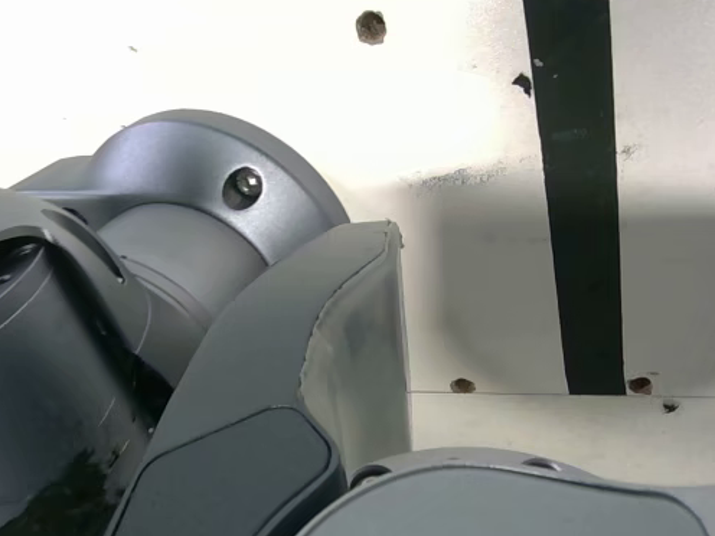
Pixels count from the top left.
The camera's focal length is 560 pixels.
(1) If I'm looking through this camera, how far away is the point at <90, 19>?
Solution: 179mm
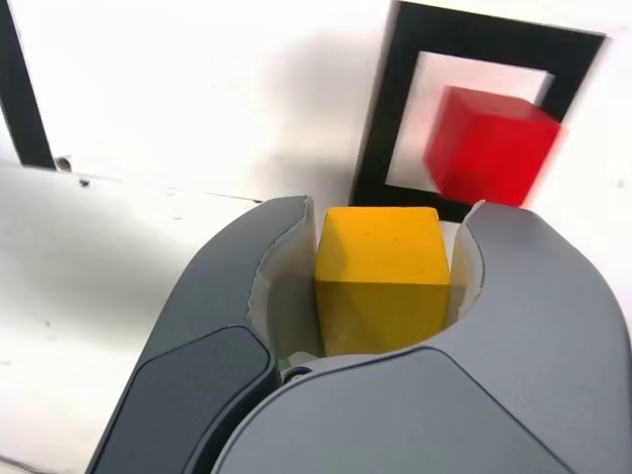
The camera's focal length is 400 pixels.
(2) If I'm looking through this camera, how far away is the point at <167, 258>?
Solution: 258mm
